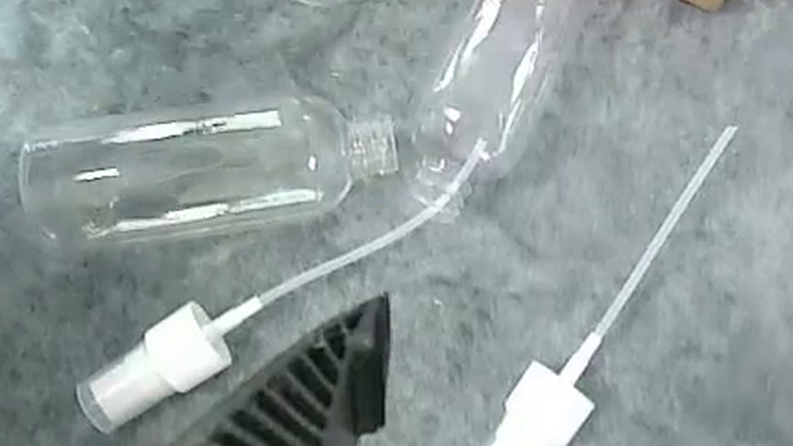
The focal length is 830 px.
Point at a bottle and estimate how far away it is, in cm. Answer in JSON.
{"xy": [206, 169], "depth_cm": 28.8}
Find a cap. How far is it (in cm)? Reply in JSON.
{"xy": [548, 411], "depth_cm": 25.7}
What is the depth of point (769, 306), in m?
0.269
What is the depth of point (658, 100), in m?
0.294
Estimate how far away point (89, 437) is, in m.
0.262
